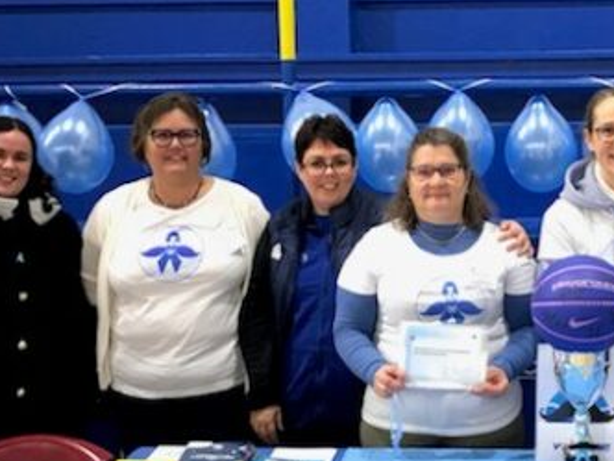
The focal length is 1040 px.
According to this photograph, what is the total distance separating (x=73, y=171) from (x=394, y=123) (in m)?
0.99

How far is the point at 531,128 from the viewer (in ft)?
10.5

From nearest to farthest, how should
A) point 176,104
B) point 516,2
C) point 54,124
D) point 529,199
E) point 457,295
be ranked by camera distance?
point 457,295, point 176,104, point 54,124, point 529,199, point 516,2

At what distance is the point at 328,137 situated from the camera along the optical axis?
7.85 ft

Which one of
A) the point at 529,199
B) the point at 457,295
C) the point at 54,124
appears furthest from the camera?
the point at 529,199

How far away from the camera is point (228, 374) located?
245cm

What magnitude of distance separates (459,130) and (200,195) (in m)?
0.97

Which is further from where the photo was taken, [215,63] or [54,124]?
[215,63]

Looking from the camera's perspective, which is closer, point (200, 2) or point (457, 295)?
point (457, 295)

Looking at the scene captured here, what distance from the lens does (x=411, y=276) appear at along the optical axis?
6.89 ft

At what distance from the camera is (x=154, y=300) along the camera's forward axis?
2.43 m

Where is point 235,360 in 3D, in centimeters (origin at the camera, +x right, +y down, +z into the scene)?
(-16, 30, 246)

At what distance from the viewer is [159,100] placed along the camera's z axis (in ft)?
8.11

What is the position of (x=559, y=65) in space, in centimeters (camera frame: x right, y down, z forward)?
(112, -74, 456)

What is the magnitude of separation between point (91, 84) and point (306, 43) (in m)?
0.94

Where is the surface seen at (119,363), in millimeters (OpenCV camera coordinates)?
(-421, 305, 2464)

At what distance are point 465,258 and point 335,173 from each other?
0.43m

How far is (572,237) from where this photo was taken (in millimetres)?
2114

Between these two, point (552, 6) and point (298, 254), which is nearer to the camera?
point (298, 254)

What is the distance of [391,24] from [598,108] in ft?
9.08

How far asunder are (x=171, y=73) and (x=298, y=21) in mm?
631

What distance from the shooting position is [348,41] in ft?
15.0

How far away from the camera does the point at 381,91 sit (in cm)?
382
